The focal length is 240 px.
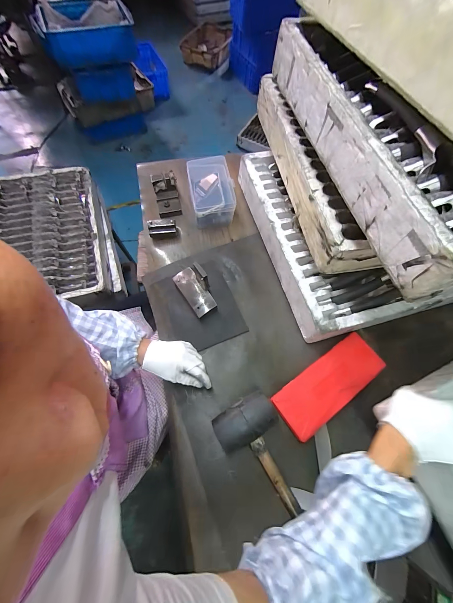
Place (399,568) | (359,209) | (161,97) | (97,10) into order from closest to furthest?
1. (359,209)
2. (399,568)
3. (97,10)
4. (161,97)

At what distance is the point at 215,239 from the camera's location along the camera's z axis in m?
0.69

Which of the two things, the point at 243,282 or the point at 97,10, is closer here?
the point at 243,282

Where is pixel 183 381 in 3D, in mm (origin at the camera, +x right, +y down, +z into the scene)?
(-81, 151, 461)

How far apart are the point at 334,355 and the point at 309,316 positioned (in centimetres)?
10.9

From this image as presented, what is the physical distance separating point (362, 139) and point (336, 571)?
0.50 metres

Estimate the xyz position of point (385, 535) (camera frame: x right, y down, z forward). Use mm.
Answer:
(176, 260, 271)

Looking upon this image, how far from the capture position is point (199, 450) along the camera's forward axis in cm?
48.8

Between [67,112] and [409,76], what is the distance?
2.58m

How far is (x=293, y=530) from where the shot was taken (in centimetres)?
28.9

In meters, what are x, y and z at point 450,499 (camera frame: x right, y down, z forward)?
(0.310, 0.273, 0.337)

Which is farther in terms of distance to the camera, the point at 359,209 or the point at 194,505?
the point at 194,505

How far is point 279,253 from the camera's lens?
0.59m

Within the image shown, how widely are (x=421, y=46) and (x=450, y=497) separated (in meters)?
0.57

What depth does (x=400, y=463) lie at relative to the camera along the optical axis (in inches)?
12.15

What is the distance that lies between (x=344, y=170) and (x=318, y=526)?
46.9 centimetres

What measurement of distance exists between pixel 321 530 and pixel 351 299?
42.3 centimetres

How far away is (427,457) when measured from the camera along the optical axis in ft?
1.04

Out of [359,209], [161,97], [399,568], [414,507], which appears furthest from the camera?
[161,97]

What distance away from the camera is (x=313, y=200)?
46.0cm

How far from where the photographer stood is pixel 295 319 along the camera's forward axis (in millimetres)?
594

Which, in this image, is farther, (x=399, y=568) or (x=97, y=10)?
(x=97, y=10)

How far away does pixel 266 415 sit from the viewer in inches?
17.50
